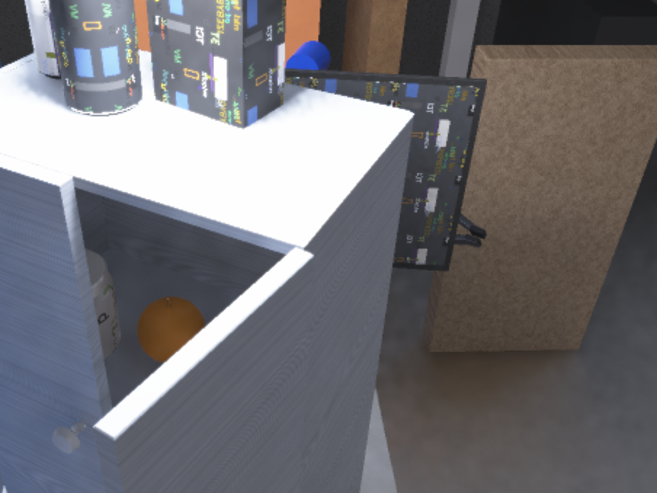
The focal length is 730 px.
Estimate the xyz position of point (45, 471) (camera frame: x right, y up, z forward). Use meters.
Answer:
(-0.307, -0.245, 0.772)

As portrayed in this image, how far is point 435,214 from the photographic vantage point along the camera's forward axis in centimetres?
109.2

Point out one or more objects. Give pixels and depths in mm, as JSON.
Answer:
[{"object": "can", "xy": [95, 28], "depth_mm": 555}]

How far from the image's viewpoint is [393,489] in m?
0.972

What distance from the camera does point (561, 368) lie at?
2.277 metres

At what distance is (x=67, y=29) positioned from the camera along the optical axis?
557 millimetres

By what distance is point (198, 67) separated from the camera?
1.927 feet

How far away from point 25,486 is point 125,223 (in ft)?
1.067

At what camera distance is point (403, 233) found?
1114 mm

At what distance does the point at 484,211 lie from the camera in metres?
1.996

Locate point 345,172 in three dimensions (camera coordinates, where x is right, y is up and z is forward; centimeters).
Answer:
(1.2, 5.5, 54.9)

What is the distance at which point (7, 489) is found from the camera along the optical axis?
0.841m
